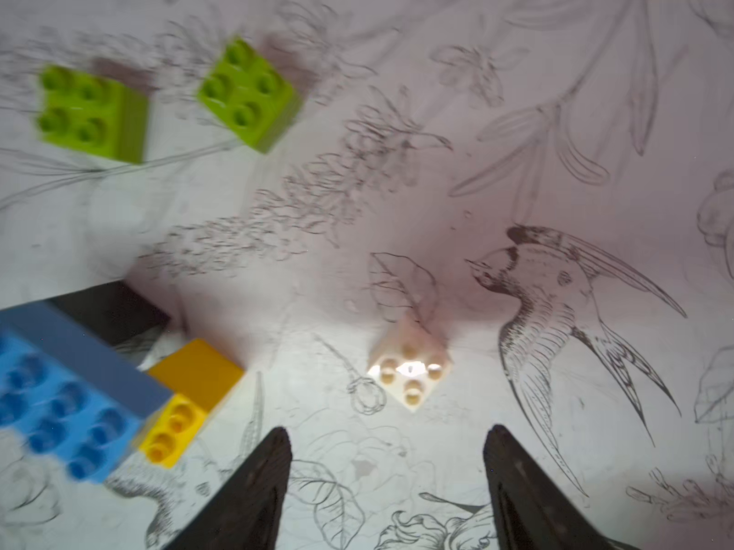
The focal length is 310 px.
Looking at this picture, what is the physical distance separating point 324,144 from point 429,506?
0.655 ft

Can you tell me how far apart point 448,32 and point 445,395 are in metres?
0.174

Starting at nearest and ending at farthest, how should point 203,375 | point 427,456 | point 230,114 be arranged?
1. point 230,114
2. point 203,375
3. point 427,456

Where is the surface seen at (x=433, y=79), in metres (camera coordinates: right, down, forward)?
(0.033, -0.089, 0.148)

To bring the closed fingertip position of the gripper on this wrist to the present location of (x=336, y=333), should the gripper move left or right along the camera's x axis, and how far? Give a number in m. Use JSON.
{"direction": "left", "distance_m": 0.023}

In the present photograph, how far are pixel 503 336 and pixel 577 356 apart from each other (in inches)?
1.71

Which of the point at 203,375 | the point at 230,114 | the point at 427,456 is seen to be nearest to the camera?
the point at 230,114

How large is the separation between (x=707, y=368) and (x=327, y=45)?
260 millimetres

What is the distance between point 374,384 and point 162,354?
117 mm

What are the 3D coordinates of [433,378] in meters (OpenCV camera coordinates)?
(0.033, 0.048, 0.152)

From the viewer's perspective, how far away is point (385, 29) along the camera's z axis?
0.146m

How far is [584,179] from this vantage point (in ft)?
0.495

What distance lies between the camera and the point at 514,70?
0.145 m

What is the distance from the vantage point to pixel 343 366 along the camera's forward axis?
17.3 cm

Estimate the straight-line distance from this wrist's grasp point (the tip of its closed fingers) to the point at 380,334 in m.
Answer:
0.076

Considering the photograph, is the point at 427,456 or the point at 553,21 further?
the point at 427,456

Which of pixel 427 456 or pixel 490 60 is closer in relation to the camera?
pixel 490 60

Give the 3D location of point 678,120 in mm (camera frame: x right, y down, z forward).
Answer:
(157, -72, 144)

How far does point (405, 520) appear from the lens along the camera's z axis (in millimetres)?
186

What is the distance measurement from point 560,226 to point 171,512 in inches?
10.54

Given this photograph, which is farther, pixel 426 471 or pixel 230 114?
pixel 426 471

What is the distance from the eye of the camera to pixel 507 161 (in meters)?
0.152

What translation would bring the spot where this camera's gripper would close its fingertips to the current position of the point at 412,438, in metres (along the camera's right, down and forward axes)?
(0.020, 0.038, 0.082)

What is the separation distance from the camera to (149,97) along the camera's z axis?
0.517 feet

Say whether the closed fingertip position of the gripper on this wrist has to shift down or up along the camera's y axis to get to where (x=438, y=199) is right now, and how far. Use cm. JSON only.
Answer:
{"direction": "up", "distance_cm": 8.5}

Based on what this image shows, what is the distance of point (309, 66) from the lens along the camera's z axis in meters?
0.151

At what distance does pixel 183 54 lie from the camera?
0.154 meters
